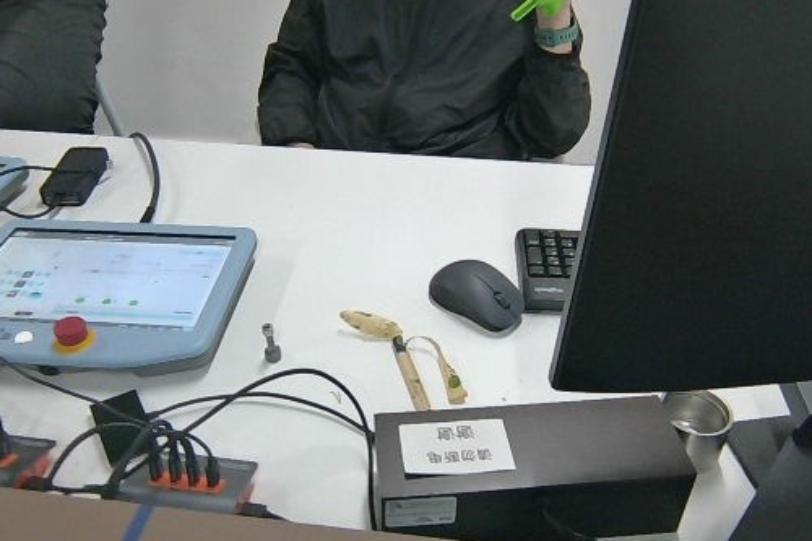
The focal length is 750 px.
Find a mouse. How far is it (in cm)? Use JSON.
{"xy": [470, 288], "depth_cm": 76.9}
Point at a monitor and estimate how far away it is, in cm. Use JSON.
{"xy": [751, 254], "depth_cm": 43.0}
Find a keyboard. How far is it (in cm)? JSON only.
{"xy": [544, 251], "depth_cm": 83.9}
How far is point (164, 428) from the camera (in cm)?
55.0
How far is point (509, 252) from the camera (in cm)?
86.9
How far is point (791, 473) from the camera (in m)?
0.56
